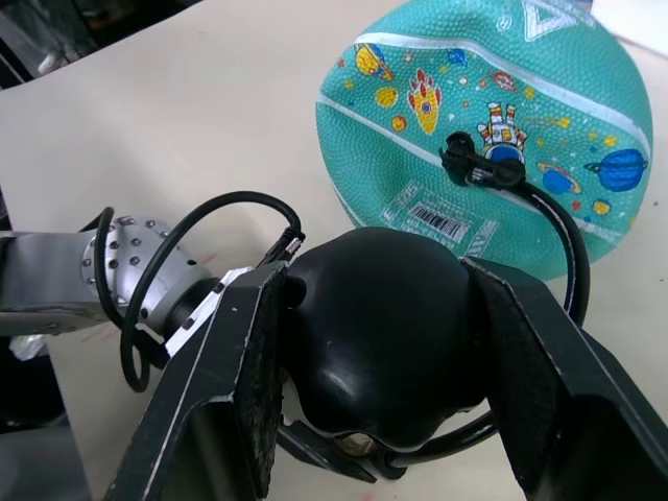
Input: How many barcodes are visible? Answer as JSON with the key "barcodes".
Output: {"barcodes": 1}
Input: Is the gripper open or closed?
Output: Closed on a black object
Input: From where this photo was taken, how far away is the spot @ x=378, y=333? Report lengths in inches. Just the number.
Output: 3
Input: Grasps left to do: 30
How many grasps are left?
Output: There are 30 grasps left to do.
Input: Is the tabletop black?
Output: No, it's pale
